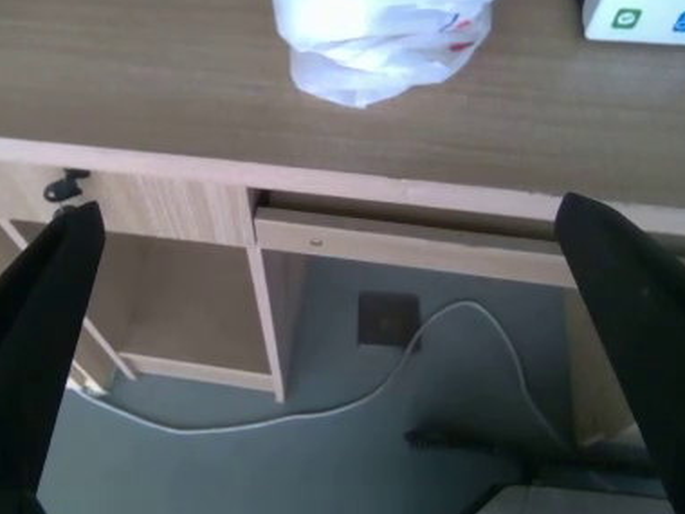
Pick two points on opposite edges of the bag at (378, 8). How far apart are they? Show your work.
Physical span ≈ 14.5 cm
Edges: (274, 8), (489, 8)
Span in the image = 489 - 274 = 215 px
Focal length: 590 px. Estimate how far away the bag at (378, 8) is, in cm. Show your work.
Depth = focal length · physical span / span in the image = 590 · 14.5 / 215 = 39.8 cm
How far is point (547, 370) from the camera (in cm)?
98.3
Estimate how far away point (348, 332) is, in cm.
104.0
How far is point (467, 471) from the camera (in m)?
0.912
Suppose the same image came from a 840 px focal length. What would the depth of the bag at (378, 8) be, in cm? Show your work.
Depth = focal length · physical span / span in the image = 840 · 14.5 / 215 = 56.7 cm
